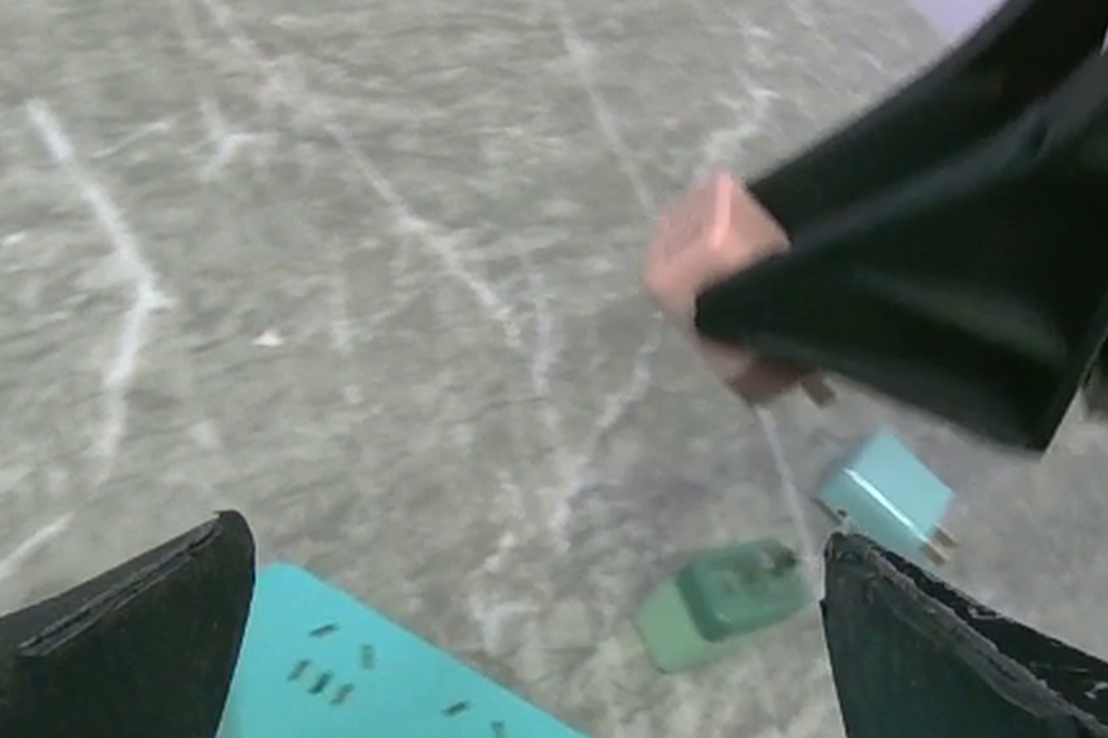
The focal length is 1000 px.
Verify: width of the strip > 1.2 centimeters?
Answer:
Yes.
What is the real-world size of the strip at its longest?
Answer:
6.0 centimeters.
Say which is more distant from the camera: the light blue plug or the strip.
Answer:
The light blue plug.
